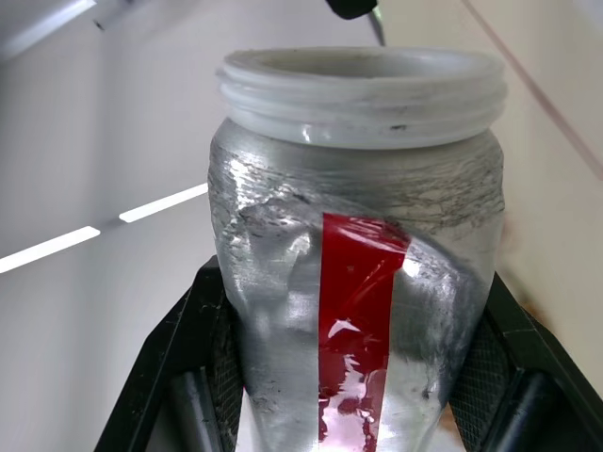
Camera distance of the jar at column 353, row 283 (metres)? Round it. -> 0.06 m
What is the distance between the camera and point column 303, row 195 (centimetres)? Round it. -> 6 cm
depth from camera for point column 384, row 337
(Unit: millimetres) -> 61 mm
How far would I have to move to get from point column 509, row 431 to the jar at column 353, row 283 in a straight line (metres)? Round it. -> 0.04 m
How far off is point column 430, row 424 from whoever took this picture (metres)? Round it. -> 0.08 m
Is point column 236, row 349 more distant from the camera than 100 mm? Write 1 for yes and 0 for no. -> 0
